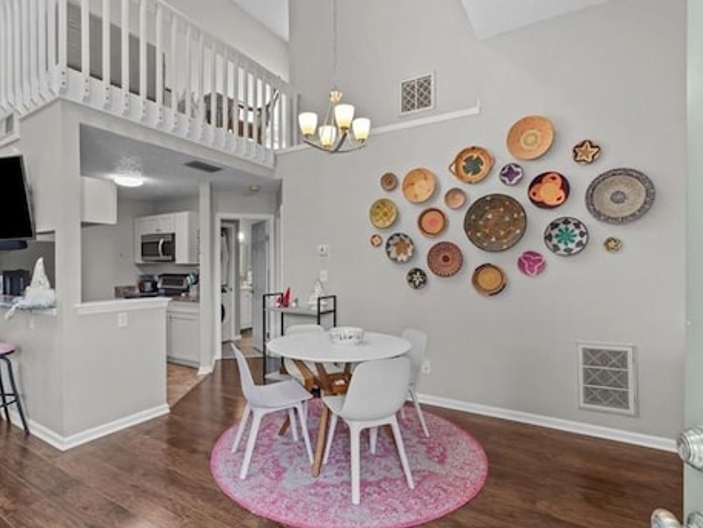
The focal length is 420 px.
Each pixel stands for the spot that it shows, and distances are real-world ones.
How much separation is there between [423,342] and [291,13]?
14.6 ft

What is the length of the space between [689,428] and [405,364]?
67.8 inches

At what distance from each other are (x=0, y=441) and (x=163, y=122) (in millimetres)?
2784

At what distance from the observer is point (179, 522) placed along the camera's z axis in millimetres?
2126

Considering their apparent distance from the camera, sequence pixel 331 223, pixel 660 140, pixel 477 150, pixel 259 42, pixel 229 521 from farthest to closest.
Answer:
pixel 259 42 → pixel 331 223 → pixel 477 150 → pixel 660 140 → pixel 229 521

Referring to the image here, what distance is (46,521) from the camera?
82.2 inches

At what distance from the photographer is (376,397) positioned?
2.35 metres

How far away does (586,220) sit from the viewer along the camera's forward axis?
11.0ft

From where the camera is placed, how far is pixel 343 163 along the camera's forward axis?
4407mm

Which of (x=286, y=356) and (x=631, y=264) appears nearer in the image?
(x=286, y=356)

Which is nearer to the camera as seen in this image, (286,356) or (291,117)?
(286,356)

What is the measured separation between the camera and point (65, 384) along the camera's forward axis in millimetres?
2890

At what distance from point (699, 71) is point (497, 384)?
3.37m

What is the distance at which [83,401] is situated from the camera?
9.87 feet

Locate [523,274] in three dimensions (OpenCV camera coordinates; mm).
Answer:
(1416, 87, 3577)

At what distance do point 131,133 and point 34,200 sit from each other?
899 millimetres

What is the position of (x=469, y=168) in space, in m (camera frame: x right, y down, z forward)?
(1.02, -0.84, 3.74)

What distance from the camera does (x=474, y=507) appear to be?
2345 millimetres

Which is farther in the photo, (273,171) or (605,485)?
(273,171)

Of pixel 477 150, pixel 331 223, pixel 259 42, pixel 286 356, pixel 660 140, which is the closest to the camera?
pixel 286 356

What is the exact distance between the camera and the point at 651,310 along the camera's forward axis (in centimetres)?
319

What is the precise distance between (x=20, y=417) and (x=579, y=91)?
509cm

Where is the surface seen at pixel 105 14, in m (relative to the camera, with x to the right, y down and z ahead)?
(-1.91, -1.92, 3.11)
